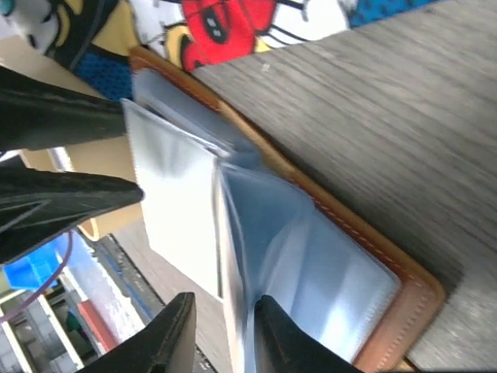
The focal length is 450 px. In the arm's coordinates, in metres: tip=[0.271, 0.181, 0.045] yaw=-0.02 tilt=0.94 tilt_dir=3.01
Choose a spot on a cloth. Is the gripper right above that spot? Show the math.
Cloth: pixel (202, 31)
Spot straight below the gripper: (303, 256)
Gap right in the picture ≈ -0.050 m
Gap up in the picture ≈ 0.067 m
Picture right, in the arm's axes = (cos(yaw), sin(yaw)) = (cos(-0.02), sin(-0.02)) = (1.000, -0.020)
Picture up, in the arm's axes = (-sin(yaw), cos(yaw)) = (0.020, 1.000)
Move = gap right · picture right + gap up · picture up = -0.050 · (1.000, -0.020) + 0.067 · (0.020, 1.000) = (-0.049, 0.068) m
Target = tip + move = (0.271, 0.181) + (-0.049, 0.068) = (0.222, 0.249) m
Length of the move = √((-0.049)² + 0.068²) = 0.084 m
Lined up (within 0.02 m)? 0.084 ≥ 0.02, so no
